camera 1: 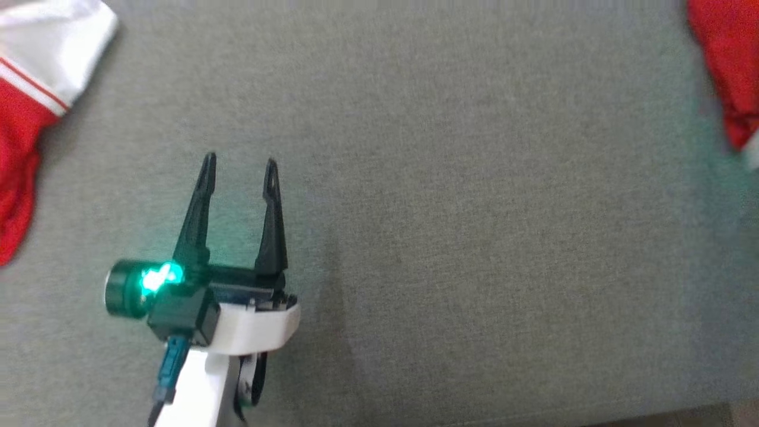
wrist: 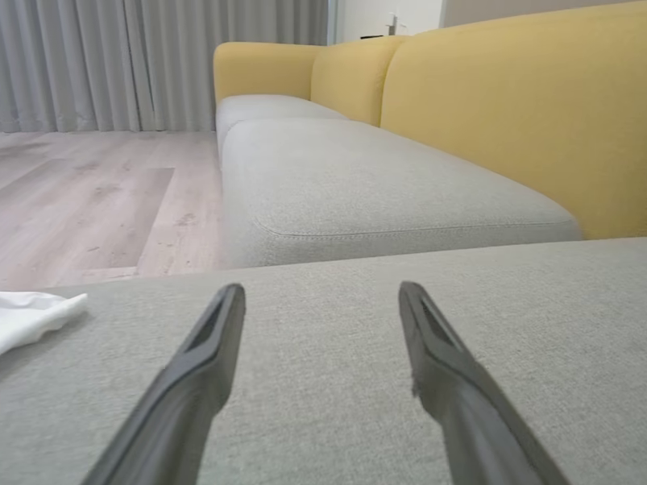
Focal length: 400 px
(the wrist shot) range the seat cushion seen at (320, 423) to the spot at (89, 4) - 12.1 feet
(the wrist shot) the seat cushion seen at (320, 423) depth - 0.6 feet
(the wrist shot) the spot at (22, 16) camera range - 9.2 feet
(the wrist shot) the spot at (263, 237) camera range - 1.8 feet
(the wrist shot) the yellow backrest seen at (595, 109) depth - 2.2 feet
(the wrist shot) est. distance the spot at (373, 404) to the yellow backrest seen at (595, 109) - 2.4 feet
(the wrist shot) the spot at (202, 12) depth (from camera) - 10.2 feet
